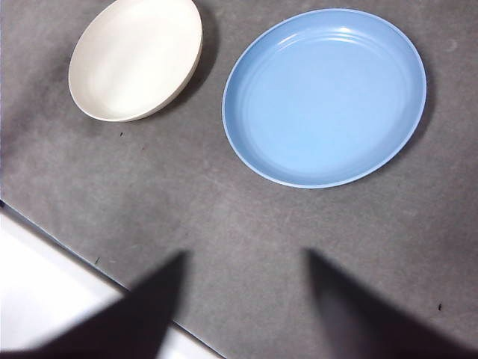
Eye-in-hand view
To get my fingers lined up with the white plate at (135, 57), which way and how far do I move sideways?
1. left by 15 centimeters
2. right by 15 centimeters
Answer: 1. left by 15 centimeters
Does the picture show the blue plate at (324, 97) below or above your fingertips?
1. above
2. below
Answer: 1. above
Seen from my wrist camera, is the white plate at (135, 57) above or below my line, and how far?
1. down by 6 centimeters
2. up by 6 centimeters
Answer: 2. up by 6 centimeters
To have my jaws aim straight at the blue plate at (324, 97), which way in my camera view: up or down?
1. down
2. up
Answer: 2. up
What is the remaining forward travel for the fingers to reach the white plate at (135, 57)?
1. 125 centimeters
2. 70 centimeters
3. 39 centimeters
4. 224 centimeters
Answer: 3. 39 centimeters
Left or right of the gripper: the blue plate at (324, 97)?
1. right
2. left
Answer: 1. right
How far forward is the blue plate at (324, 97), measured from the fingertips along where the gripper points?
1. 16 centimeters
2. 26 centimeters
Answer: 2. 26 centimeters
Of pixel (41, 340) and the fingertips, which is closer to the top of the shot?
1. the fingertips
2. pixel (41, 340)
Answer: 1. the fingertips
